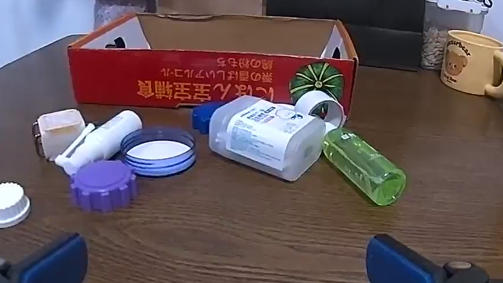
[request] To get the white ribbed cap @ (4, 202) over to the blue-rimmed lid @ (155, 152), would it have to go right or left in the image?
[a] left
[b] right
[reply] [b]
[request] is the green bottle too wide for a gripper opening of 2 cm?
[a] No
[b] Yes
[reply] [b]
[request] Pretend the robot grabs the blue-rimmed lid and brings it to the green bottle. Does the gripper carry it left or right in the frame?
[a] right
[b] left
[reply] [a]
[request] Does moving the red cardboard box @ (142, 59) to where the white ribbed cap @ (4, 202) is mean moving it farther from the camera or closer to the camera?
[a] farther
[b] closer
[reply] [b]
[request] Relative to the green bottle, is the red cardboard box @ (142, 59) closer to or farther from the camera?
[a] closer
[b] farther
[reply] [b]
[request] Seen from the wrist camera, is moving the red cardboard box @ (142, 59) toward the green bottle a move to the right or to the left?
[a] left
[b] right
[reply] [b]
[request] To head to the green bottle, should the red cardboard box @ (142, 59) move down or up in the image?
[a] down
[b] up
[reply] [a]
